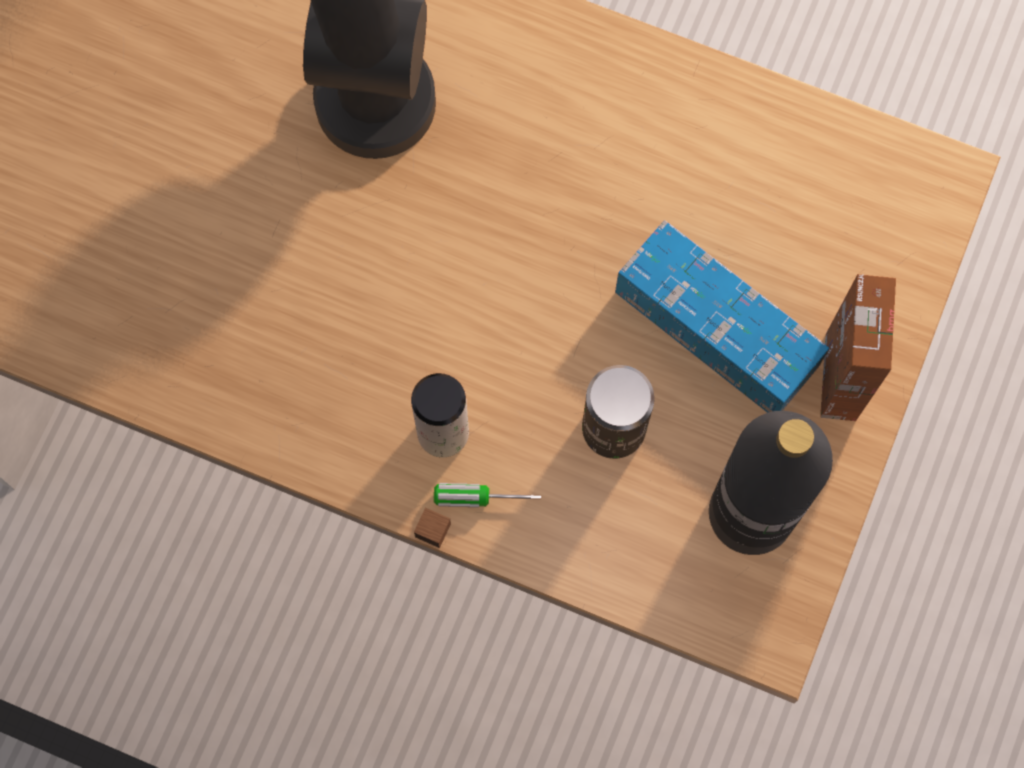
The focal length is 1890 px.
- Nearer to camera: the bottle near <769, 482>, or the spot at pixel <428, 93>?
- The bottle near <769, 482>.
- Need depth of the can near <617, 411> from the camera.
- 182 centimetres.
- Determine the distance from the bottle near <769, 482> to the box near <858, 347>.
- 19 centimetres.
- what is distance between the can near <617, 411> and the spot at pixel <380, 102>
- 42 centimetres.
- does the camera sit more than 300 centimetres from the box near <858, 347>
- No.
- Is the spot at pixel <380, 102> nearer to the camera than the spot at pixel <595, 636>, or the other way round?
- The spot at pixel <380, 102>.
- What's the z-distance of the spot at pixel <716, 459> from the camera?
- 194 centimetres.
- Along the viewing direction, how far away is the spot at pixel <735, 365>?
- 190 centimetres.
